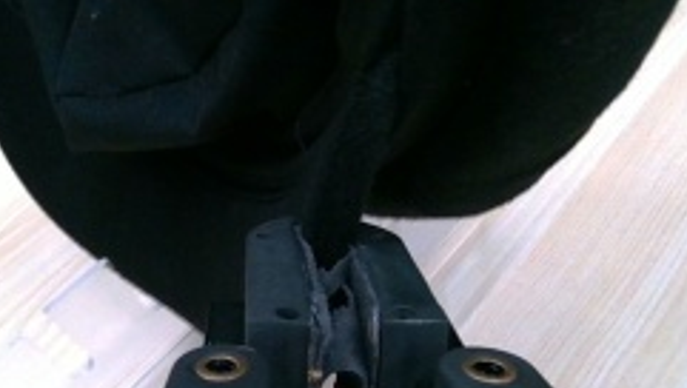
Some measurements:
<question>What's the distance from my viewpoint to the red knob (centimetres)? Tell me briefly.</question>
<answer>I don't see a red knob.</answer>
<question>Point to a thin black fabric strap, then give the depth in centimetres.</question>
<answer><337, 206>, 9.9 centimetres</answer>
